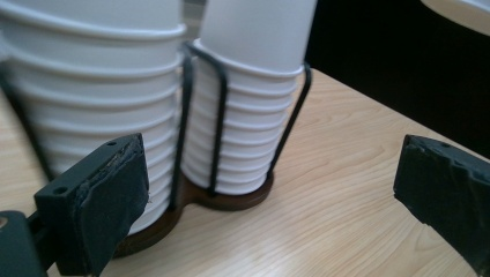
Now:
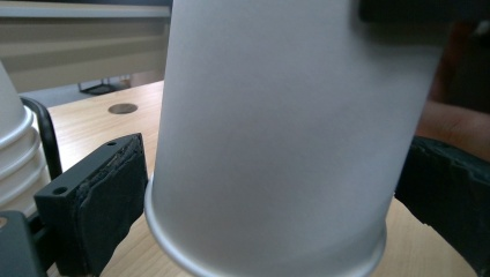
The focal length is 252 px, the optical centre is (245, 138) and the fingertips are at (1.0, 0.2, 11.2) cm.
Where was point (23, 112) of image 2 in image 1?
[300, 64]
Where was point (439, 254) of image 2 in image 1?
out of view
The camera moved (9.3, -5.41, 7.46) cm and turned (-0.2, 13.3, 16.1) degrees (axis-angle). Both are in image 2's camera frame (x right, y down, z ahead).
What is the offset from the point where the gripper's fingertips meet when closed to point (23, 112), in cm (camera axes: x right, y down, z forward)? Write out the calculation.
Same point in image 1: (300, 64)
Lens distortion: small
With the camera's turn undone = (300, 64) rotated by (0.2, -13.3, -16.1) degrees = (219, 60)
Shift in x = 219 - 23 = 196 px
Pixels from centre = 219 - 245 = -26 px
Depth = (focal length * move right - pixels from centre * move ahead) / shift = (252 * 9.3 - (-26) * 7.46) / 196 = (2343.6 - (-193.96)) / 196 = 2537.56 / 196 = 12.9 cm
Right of the camera ~ -11.5 cm
Down from the camera ~ -1.4 cm
From the fingertips = (right, down, depth) - fingertips = (-11.5, -1.4, 12.9) - (1.0, 0.2, 11.2) = (-12.5, -1.6, 1.7) cm
Is that point where the fingertips would close? no
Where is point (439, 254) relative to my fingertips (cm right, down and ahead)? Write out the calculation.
Same point in image 1: out of view, so can't triangulate
Estimated depth ~ 24.0 cm
Right of the camera ~ 18.8 cm
Down from the camera ~ 11.2 cm
From the fingertips = (right, down, depth) - fingertips = (18.8, 11.2, 24.0) - (1.0, 0.2, 11.2) = (17.8, 11.0, 12.8) cm
Is that point where the fingertips would close? no
